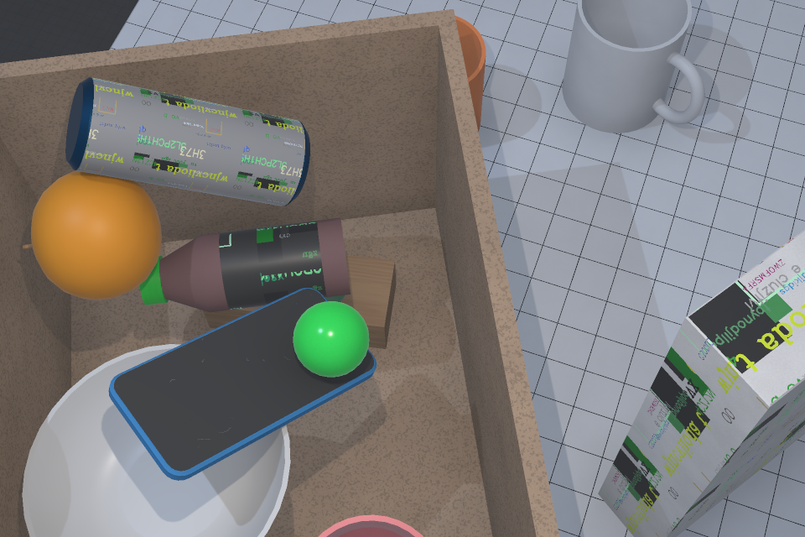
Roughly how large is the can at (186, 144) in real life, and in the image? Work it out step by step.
True span ≈ 13.7 cm
Edge pixels: (69, 121), (307, 168)
Span in pixels = √((307 - 69)² + (168 - 121)²) = 243 px
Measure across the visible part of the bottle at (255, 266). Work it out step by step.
True span ≈ 12.4 cm
Edge pixels: (145, 281), (345, 255)
Span in pixels = √((345 - 145)² + (281 - 255)²) = 202 px
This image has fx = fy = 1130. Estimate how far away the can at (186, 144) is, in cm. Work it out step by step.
Depth = focal length · true span / span in pixels = 1130 · 13.7 / 243 = 63.7 cm
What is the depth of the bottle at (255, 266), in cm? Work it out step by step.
Depth = focal length · true span / span in pixels = 1130 · 12.4 / 202 = 69.4 cm
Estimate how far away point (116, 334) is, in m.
0.82
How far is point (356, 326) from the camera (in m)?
0.62
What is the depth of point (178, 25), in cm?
95.6
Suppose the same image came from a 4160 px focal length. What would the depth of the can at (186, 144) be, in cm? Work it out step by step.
Depth = focal length · true span / span in pixels = 4160 · 13.7 / 243 = 234.5 cm
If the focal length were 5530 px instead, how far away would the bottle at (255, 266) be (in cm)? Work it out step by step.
Depth = focal length · true span / span in pixels = 5530 · 12.4 / 202 = 339.5 cm
